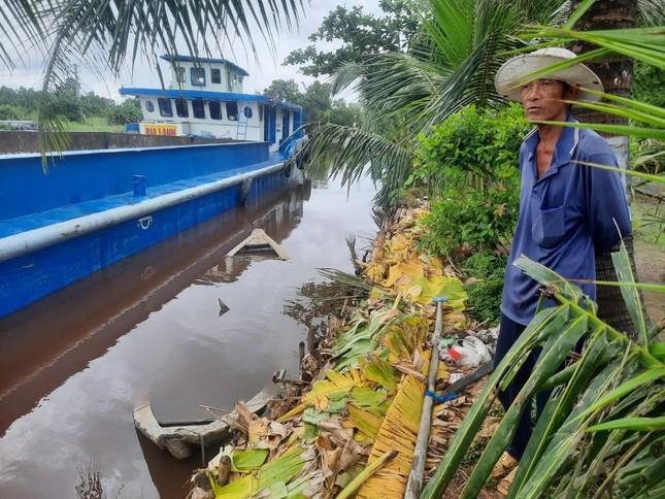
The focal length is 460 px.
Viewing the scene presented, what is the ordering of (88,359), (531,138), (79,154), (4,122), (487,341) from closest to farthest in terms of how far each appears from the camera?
1. (531,138)
2. (487,341)
3. (88,359)
4. (79,154)
5. (4,122)

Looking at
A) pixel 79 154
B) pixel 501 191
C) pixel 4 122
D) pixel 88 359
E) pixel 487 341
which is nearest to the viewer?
pixel 487 341

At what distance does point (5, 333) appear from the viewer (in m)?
5.07

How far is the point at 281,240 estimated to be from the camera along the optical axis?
35.3ft

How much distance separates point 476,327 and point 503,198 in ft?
3.52

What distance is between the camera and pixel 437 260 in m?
4.69

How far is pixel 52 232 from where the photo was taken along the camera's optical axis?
5.42 m

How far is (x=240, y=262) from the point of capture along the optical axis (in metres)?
8.54

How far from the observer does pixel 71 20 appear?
5.19 ft

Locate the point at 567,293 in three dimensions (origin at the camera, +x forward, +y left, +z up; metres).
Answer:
(0.83, -0.43, -0.08)

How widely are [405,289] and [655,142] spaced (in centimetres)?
257

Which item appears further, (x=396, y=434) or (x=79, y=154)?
(x=79, y=154)

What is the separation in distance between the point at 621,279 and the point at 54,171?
747 cm

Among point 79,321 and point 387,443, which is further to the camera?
point 79,321

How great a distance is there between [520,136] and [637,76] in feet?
12.3

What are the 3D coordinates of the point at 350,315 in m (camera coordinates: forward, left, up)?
(4.58, -0.18, -0.67)

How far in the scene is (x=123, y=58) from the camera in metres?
1.67

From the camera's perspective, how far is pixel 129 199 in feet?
25.9

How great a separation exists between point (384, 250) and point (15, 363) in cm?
428

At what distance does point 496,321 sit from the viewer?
11.3 ft

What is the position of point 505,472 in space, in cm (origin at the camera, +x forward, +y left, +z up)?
(208, -79, -101)

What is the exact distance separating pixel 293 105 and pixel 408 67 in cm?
1641

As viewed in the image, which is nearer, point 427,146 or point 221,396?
point 427,146
